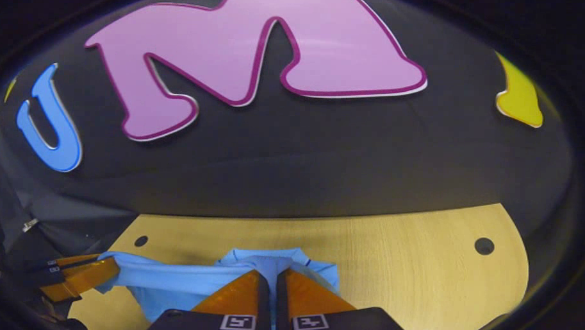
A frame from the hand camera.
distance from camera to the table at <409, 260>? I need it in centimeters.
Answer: 28.5
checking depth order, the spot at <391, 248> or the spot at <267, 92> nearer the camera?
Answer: spot at <267, 92>
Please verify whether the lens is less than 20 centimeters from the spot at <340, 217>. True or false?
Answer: false
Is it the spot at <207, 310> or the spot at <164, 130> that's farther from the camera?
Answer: spot at <164, 130>
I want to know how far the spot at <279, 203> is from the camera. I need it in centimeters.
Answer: 38.7
